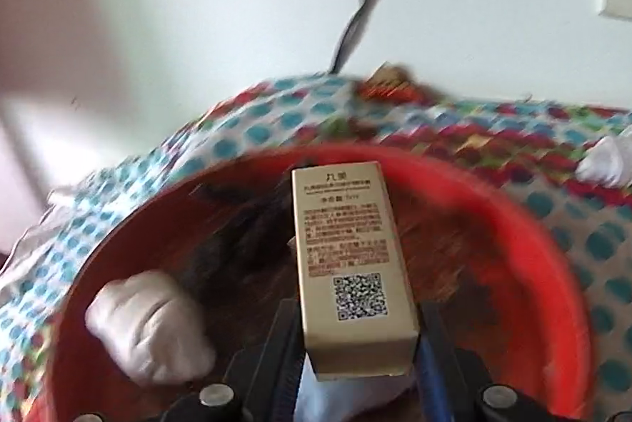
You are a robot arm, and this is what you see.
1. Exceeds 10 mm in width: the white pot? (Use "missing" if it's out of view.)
missing
2. Give the pixel coordinates of a red basin. (Use "missing" if it's out of view.)
(535, 273)
